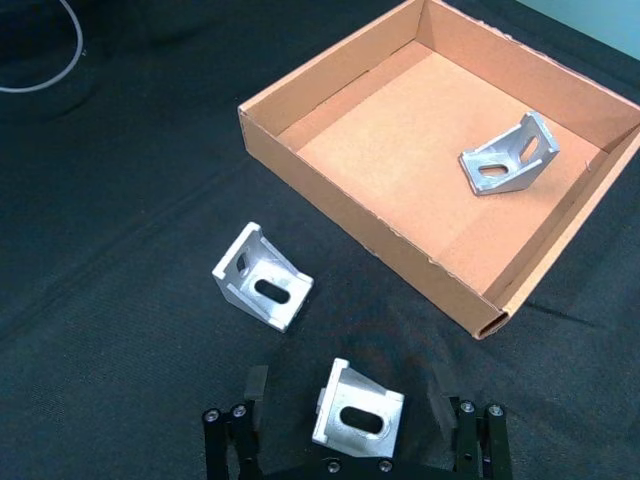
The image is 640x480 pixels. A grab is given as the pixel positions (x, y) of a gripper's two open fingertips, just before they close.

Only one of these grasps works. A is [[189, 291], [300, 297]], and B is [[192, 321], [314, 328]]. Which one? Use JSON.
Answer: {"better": "A", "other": "slips"}

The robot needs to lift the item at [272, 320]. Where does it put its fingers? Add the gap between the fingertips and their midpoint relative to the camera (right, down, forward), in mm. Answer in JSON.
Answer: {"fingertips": [[201, 278], [316, 286]], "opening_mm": 65, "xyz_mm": [-34, 24, 223]}

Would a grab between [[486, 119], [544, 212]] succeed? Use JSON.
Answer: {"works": true}

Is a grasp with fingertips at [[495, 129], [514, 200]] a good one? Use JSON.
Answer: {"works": true}

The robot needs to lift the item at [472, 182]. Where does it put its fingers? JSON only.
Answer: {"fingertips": [[491, 125], [531, 205]]}

